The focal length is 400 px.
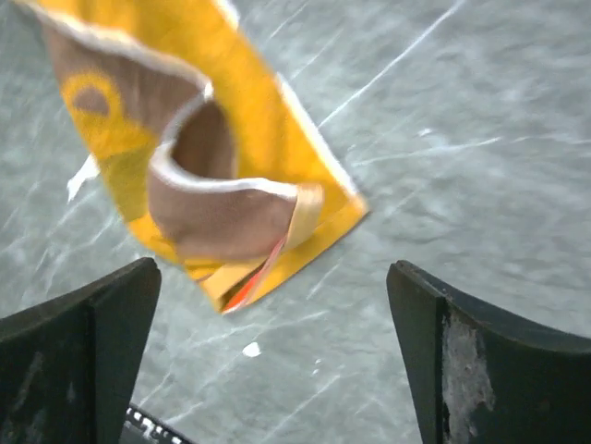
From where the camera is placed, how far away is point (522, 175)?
25.0 cm

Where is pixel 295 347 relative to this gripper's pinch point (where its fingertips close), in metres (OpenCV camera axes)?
(0.008, 0.063, 0.110)

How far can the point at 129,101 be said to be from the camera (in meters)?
0.275

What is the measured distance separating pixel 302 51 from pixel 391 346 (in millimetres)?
205

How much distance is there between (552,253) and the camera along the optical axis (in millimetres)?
243

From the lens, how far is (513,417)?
68 millimetres

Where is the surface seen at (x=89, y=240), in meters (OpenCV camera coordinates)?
(-0.150, 0.014, 0.286)

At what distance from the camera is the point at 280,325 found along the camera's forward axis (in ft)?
0.858

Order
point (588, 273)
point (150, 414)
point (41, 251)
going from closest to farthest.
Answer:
point (588, 273)
point (150, 414)
point (41, 251)

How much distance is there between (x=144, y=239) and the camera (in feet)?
0.911

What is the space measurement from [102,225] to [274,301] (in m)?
0.137

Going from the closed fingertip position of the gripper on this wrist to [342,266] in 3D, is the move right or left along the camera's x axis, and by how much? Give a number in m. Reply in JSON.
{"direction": "right", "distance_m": 0.039}

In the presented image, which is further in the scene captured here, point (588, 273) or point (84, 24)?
point (84, 24)

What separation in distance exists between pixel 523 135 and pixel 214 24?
222 mm

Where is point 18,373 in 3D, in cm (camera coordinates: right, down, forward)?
(-5.1, 2.8, 7.3)

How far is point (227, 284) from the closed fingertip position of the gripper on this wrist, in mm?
123

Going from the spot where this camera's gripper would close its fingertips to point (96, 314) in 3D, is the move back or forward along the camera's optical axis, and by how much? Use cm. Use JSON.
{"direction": "back", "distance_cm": 4.7}

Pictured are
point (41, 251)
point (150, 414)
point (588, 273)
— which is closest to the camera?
point (588, 273)

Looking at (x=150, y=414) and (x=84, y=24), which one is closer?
(x=150, y=414)

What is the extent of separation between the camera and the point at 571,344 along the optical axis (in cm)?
6.9

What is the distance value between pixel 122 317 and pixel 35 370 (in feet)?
0.132

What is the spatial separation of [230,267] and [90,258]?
0.107 m

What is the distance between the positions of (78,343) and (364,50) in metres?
0.250

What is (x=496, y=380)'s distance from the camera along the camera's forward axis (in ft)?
0.240

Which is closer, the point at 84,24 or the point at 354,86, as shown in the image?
the point at 354,86

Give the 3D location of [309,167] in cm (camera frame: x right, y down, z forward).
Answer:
(0.9, -3.6, 26.6)

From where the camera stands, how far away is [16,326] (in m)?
0.084
